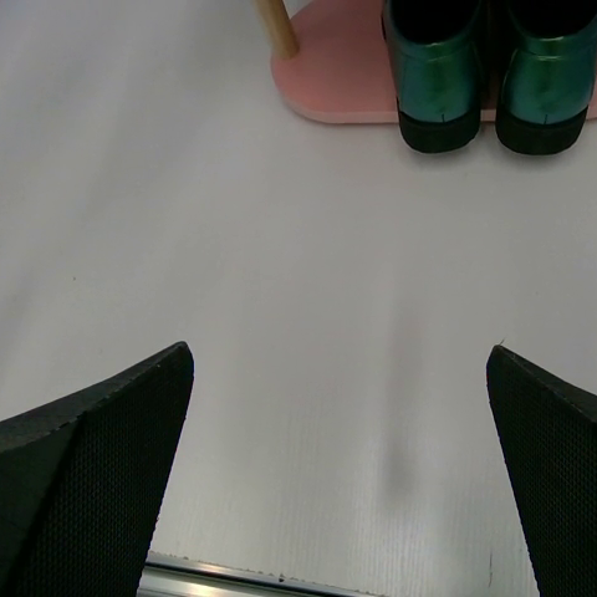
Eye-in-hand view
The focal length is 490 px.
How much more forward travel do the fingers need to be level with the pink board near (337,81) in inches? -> around 16.1 inches
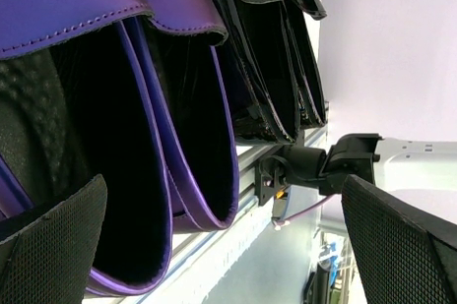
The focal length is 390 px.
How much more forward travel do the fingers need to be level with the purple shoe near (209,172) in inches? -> around 2.4 inches
